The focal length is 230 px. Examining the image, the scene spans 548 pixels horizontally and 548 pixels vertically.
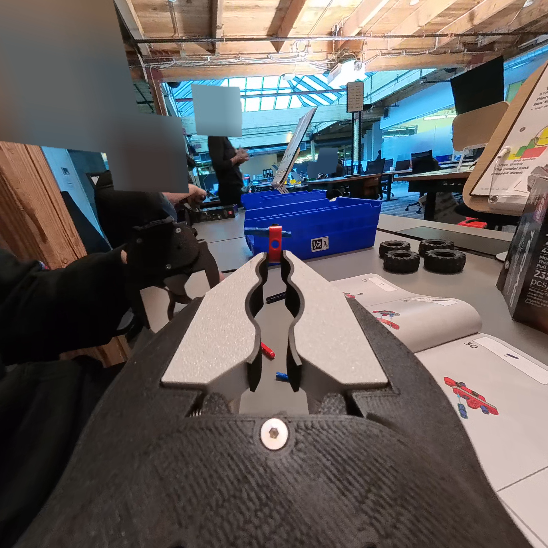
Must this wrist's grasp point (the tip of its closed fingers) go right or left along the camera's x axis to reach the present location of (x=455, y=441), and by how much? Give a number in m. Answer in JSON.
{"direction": "right", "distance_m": 0.041}

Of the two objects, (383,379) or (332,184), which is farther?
(332,184)

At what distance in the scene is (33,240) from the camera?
62.1 cm

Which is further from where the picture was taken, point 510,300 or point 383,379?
point 510,300

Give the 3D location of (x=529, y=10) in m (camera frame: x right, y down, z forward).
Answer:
(4.795, -4.940, 4.313)

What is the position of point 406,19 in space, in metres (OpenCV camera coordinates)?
(2.449, -4.716, 4.266)

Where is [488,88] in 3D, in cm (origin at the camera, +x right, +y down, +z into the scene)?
(128.1, -110.6, 137.2)

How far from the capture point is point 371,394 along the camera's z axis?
0.061 m

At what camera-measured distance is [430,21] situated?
14.342 ft

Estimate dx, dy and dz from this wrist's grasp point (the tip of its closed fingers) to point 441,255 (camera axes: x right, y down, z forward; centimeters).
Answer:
(28.8, -1.8, 24.2)

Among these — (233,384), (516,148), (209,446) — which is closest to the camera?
(209,446)

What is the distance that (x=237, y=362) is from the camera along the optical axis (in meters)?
0.069

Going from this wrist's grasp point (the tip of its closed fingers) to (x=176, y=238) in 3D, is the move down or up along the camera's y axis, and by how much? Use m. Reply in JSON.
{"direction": "up", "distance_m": 0.024}

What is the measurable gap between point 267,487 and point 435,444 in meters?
0.039

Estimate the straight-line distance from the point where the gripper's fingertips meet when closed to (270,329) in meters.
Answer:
0.161

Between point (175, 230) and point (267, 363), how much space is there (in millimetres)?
171

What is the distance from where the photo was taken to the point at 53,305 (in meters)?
0.287

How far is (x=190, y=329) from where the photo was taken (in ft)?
0.261

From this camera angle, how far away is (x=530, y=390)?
17.3cm

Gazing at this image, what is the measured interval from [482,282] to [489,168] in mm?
198

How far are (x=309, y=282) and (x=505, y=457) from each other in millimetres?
166

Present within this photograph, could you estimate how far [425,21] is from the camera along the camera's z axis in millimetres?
4035

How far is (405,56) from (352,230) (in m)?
6.971

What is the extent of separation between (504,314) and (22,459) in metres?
0.490

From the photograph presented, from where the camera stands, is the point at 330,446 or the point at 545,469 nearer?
the point at 330,446

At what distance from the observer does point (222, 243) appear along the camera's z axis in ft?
2.473

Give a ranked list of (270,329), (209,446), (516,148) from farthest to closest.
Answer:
(516,148), (270,329), (209,446)
